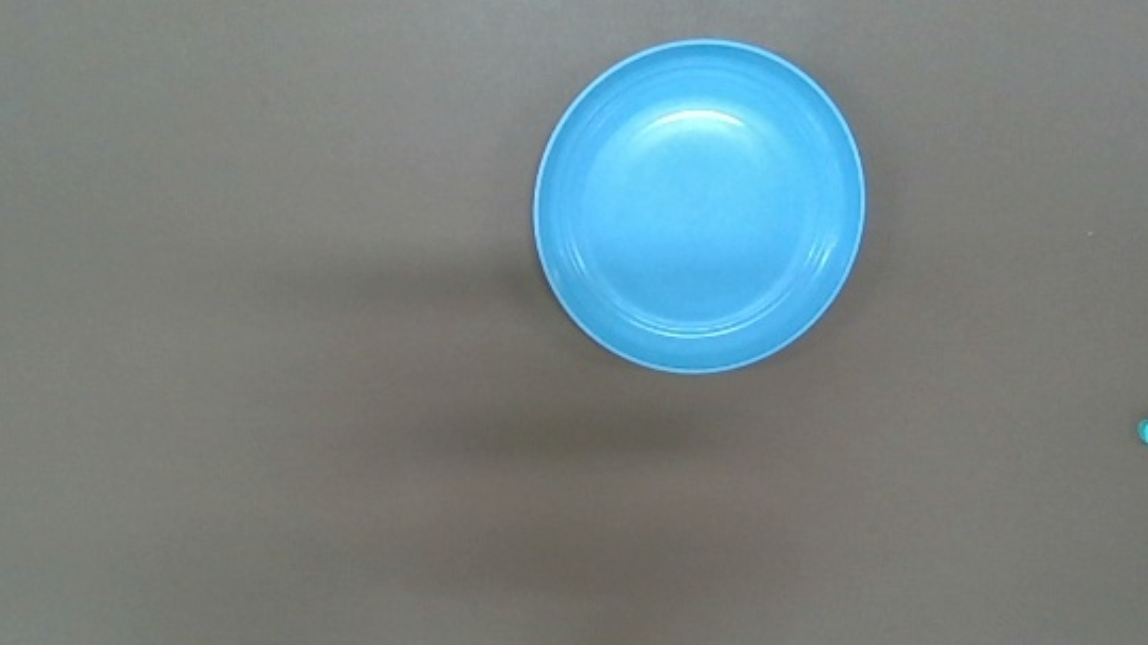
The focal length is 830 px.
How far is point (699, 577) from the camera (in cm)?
60.1
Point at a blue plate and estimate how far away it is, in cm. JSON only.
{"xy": [699, 205], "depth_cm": 50.8}
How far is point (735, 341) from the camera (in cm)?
52.7
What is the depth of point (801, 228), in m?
0.512
